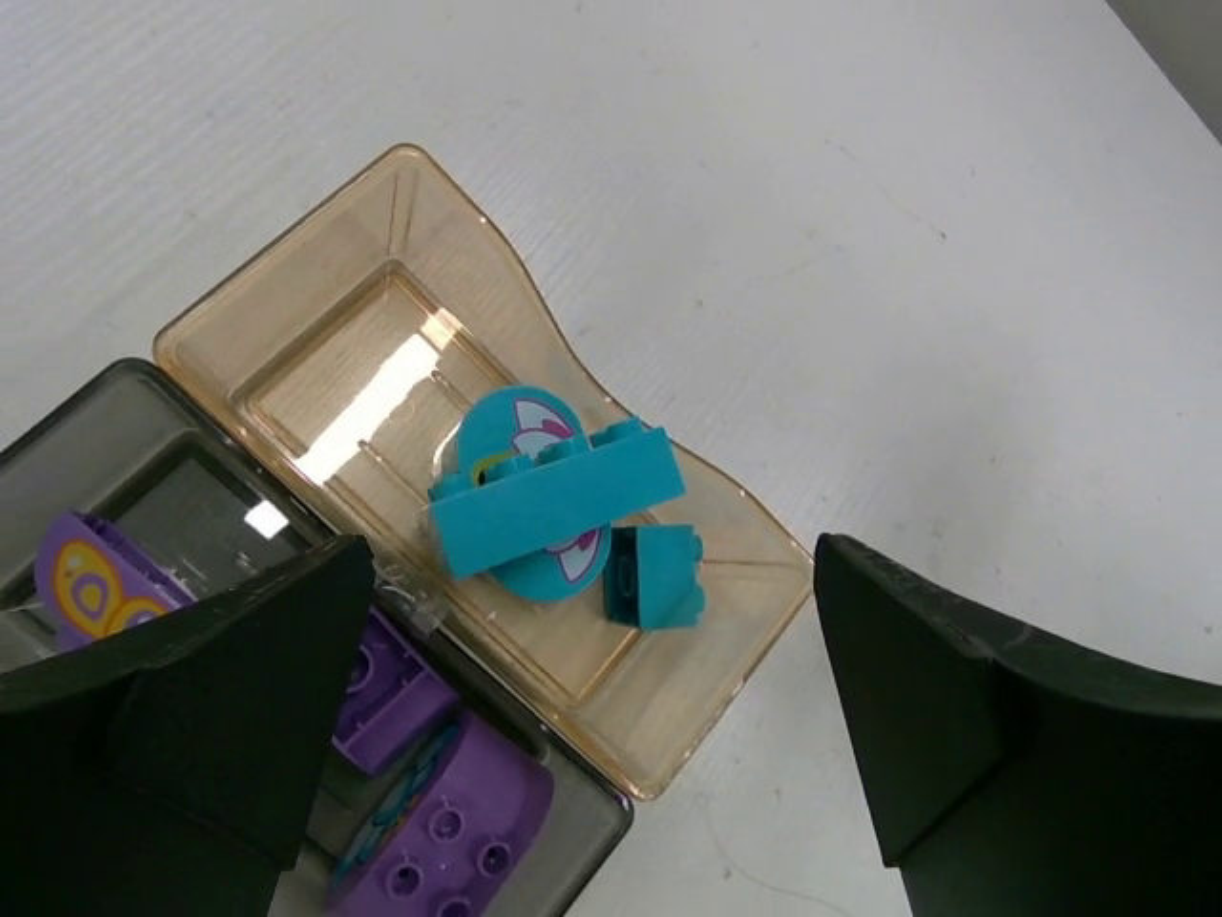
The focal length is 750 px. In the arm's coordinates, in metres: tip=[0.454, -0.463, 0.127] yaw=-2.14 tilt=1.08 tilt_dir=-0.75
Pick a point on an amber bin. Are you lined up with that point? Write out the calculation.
Amber bin: pixel (306, 287)
Going straight down, the gripper lands at: (523, 562)
Error right in the image ≈ -0.060 m
Error up in the image ≈ 0.073 m
Image right, in the arm's axes = (cos(yaw), sin(yaw)) = (cos(-2.14), sin(-2.14)) = (-0.539, -0.842)
Image up, in the arm's axes = (-sin(yaw), cos(yaw)) = (0.842, -0.539)
Move = error right · image right + error up · image up = -0.060 · (-0.539, -0.842) + 0.073 · (0.842, -0.539) = (0.094, 0.011) m
Target = tip + move = (0.454, -0.463) + (0.094, 0.011) = (0.548, -0.452) m
Length of the move = √(0.094² + 0.011²) = 0.095 m
Lined up (within 0.02 m)? 0.095 ≥ 0.02, so no
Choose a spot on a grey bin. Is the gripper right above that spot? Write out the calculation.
Grey bin: pixel (134, 430)
Going straight down, the gripper lands at: (523, 562)
Error right in the image ≈ -0.096 m
Error up in the image ≈ 0.030 m
Image right, in the arm's axes = (cos(yaw), sin(yaw)) = (cos(-2.14), sin(-2.14)) = (-0.539, -0.842)
Image up, in the arm's axes = (-sin(yaw), cos(yaw)) = (0.842, -0.539)
Move = error right · image right + error up · image up = -0.096 · (-0.539, -0.842) + 0.030 · (0.842, -0.539) = (0.077, 0.065) m
Target = tip + move = (0.454, -0.463) + (0.077, 0.065) = (0.531, -0.398) m
Length of the move = √(0.077² + 0.065²) = 0.101 m
Lined up (within 0.02 m)? 0.101 ≥ 0.02, so no
